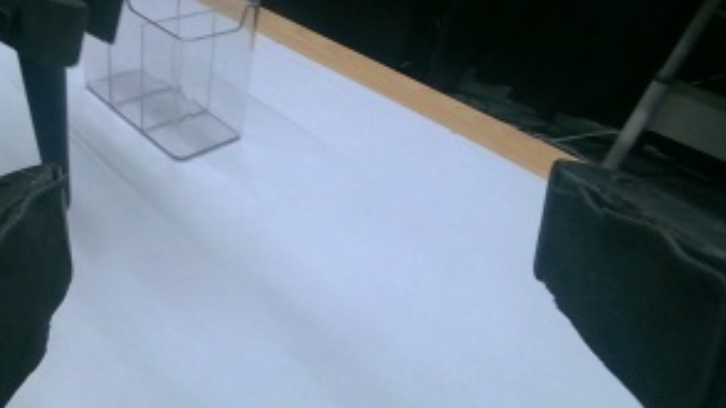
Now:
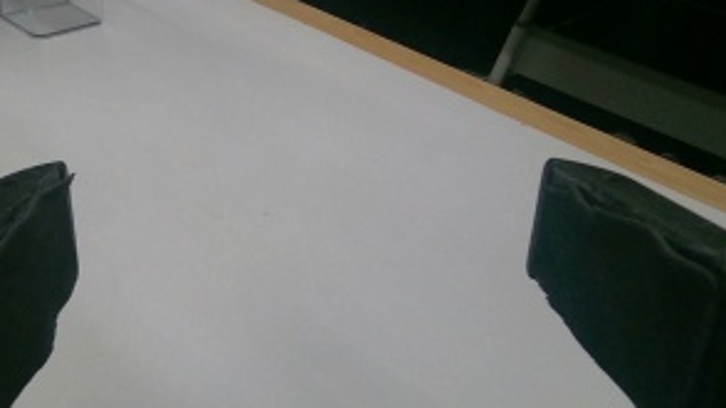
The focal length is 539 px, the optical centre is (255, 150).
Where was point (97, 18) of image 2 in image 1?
[236, 132]
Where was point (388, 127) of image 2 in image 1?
hidden
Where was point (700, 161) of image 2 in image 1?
out of view
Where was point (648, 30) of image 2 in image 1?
out of view
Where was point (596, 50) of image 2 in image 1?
out of view
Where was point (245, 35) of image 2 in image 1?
[391, 150]
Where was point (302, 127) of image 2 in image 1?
[472, 287]
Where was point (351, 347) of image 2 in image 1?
out of view
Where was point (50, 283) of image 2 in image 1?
on the gripper
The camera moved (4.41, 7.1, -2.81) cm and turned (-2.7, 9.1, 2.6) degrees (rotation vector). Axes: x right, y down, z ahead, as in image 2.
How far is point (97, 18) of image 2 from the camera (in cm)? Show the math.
Match in image 1: (236, 132)
Lens distortion: small
Corrected for the turn = (236, 132) rotated by (2.7, -9.1, -2.6) degrees = (148, 109)
Disparity in y = 109 - 18 = 91 px
Pixels from centre = 109 - 150 = -41 px
Depth = (focal length * move down - pixels from centre * move ahead) / disparity = (539 * 7.1 - (-41) * (-2.81)) / 91 = (3826.9 - 115.21) / 91 = 3711.69 / 91 = 40.8 cm
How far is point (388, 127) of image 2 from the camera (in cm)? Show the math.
Match in image 1: hidden, so can't triangulate
Depth ~ 36.2 cm
